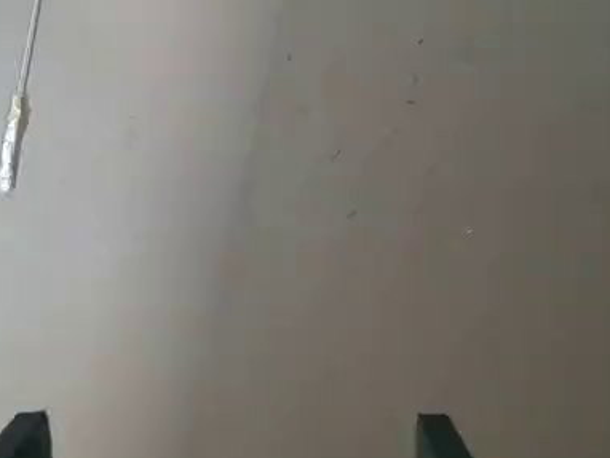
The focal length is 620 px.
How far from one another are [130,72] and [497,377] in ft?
1.495

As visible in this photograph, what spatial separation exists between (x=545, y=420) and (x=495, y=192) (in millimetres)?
229

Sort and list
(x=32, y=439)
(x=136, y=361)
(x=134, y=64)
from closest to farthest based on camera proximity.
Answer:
(x=32, y=439), (x=134, y=64), (x=136, y=361)

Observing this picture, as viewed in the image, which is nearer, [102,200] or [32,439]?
[32,439]

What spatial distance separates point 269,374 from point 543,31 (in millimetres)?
413

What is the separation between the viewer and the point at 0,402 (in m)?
0.604

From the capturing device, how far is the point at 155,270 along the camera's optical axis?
0.591 m

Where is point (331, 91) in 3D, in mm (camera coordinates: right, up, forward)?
(24, 128, 573)

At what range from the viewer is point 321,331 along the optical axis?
0.602 m

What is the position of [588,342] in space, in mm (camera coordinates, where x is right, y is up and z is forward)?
(271, -108, 610)

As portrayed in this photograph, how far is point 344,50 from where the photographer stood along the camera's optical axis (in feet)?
1.863

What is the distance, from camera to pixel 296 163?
58.1cm

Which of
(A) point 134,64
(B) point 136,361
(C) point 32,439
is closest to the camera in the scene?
(C) point 32,439

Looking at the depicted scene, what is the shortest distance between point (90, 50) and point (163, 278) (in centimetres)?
22.7

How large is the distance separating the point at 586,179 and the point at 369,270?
0.721ft

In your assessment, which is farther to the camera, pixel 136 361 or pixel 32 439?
pixel 136 361

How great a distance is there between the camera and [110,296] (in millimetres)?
593

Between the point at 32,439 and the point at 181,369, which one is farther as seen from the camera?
the point at 181,369

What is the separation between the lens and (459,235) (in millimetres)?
593

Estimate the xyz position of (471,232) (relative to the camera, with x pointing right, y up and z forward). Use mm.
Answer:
(157, -3, 593)

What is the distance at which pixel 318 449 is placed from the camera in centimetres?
61.8

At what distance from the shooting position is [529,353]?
61.0 centimetres

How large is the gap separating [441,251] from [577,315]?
145 millimetres
